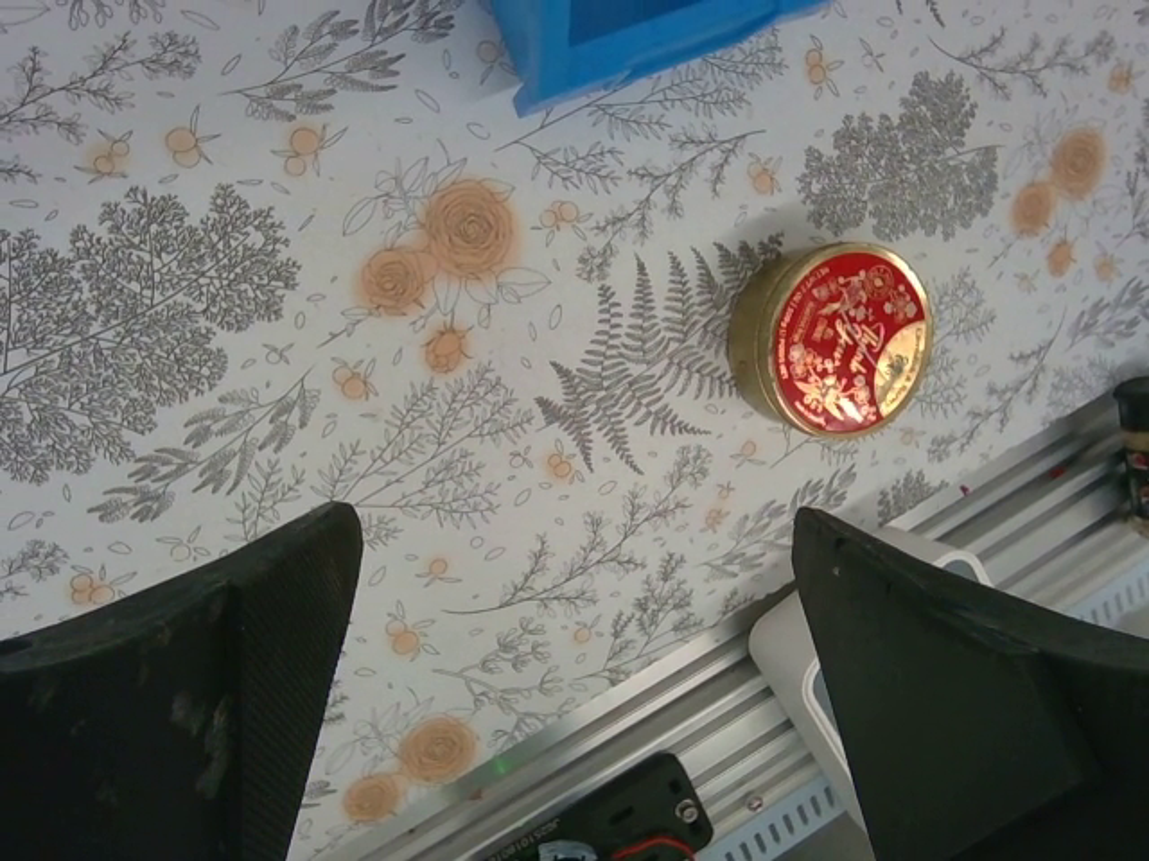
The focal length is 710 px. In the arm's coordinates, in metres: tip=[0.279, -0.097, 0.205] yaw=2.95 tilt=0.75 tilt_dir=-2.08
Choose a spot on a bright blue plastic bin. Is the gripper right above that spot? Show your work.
Bright blue plastic bin: at (548, 54)
Going straight down, the gripper lands at: (463, 404)
Gap right in the picture: about 0.026 m
Gap up in the picture: about 0.135 m
Picture right, in the arm's axes = (cos(yaw), sin(yaw)) = (cos(2.95), sin(2.95)) = (-0.982, 0.190)
Picture up, in the arm's axes = (-sin(yaw), cos(yaw)) = (-0.190, -0.982)
Move = gap right * picture right + gap up * picture up = 0.026 * (-0.982, 0.190) + 0.135 * (-0.190, -0.982) = (-0.051, -0.128) m
Goal = tip + move = (0.279, -0.097) + (-0.051, -0.128) = (0.228, -0.225) m
Distance to move = sqrt((-0.051)^2 + (-0.128)^2) = 0.138 m
Lined up (within 0.02 m)? 0.138 >= 0.02, so no
